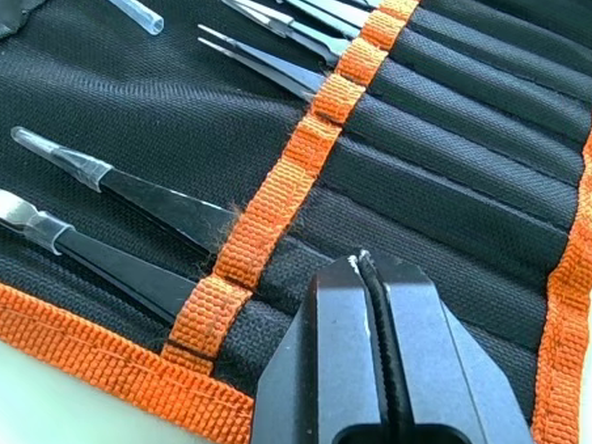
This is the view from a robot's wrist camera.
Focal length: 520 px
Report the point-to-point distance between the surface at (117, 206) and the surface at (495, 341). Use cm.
roughly 8.8 centimetres

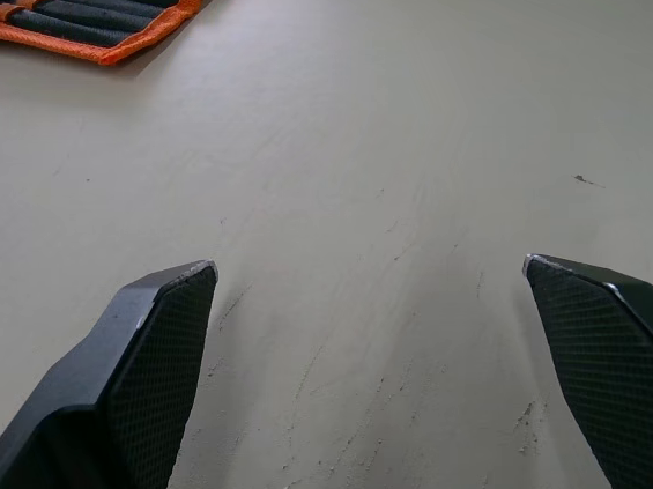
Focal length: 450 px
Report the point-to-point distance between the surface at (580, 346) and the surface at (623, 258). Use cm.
roughly 5.9 centimetres

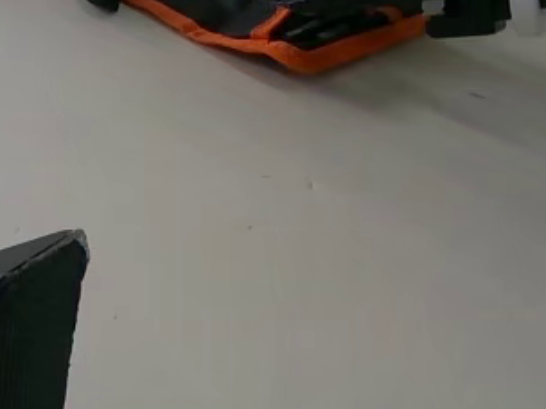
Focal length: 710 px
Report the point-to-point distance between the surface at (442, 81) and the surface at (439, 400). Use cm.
roughly 17.7 centimetres

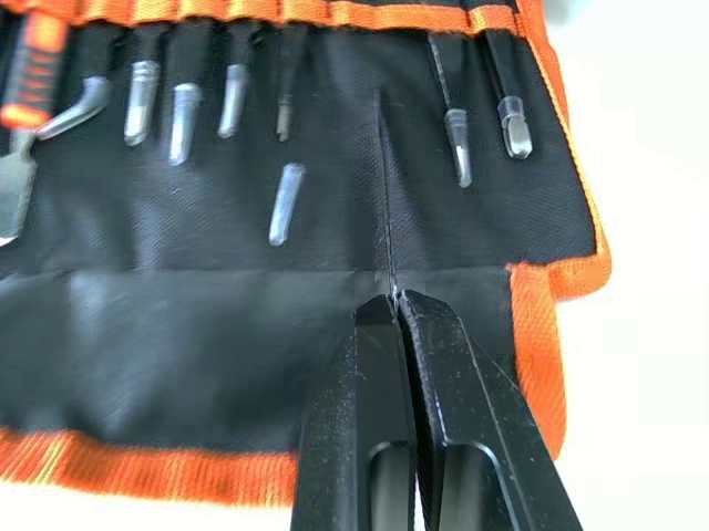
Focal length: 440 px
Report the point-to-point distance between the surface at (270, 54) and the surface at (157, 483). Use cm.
roughly 12.1 centimetres

